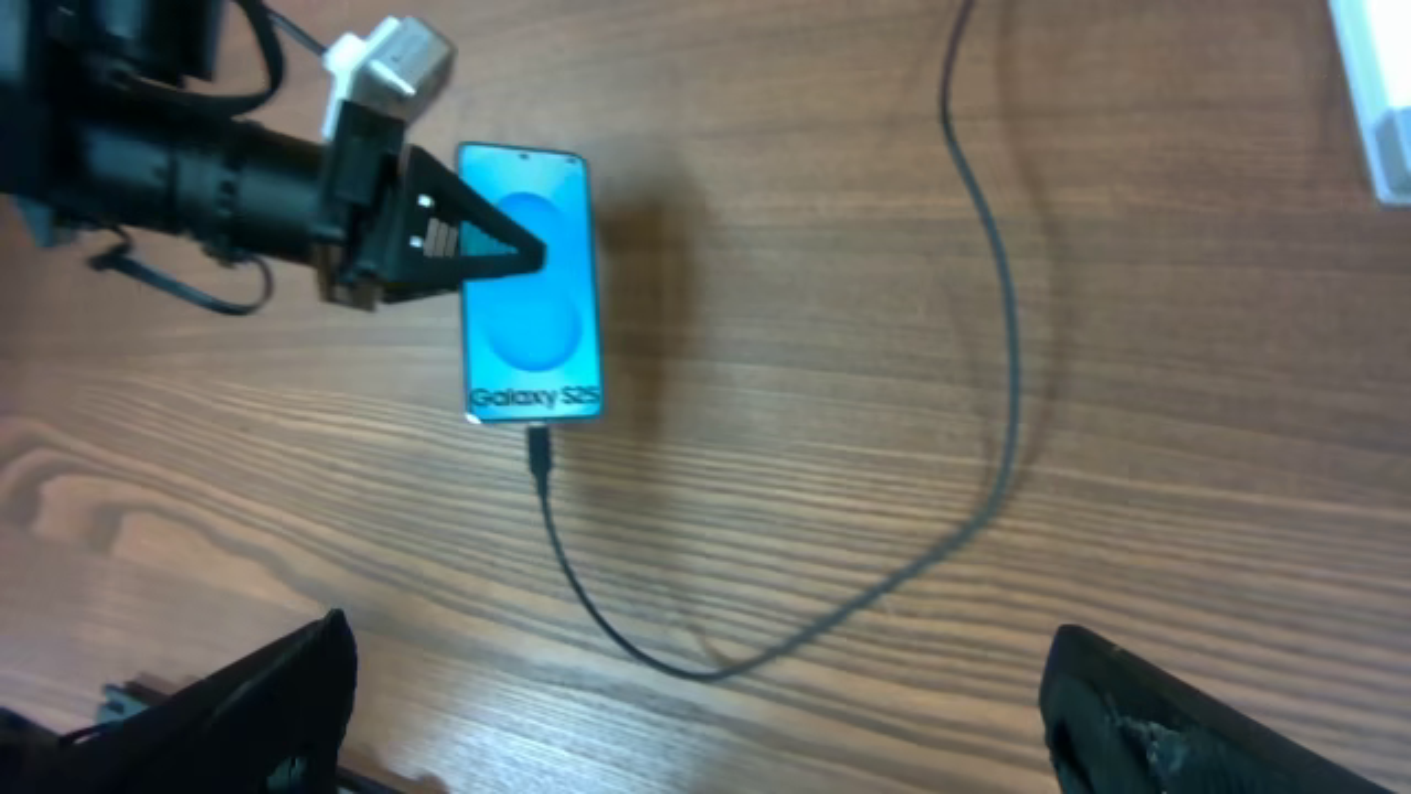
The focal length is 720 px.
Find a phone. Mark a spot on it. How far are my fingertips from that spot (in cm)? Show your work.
Where the fingertips would meet: at (696, 658), depth ≈ 9.5 cm
Phone: at (525, 312), depth ≈ 35.8 cm
Forward = object depth - fingertip depth = 35.8 - 9.5 = 26.3 cm
Right of the fingertips ≈ -8.6 cm
Down from the fingertips ≈ -7.6 cm
Total distance = sqrt(forward^2 + right^2 + down^2) = sqrt(26.3^2 + (-8.6)^2 + (-7.6)^2) = 28.7 cm
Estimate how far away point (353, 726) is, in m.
0.445
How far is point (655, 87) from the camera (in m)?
0.441
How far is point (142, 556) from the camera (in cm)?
55.8
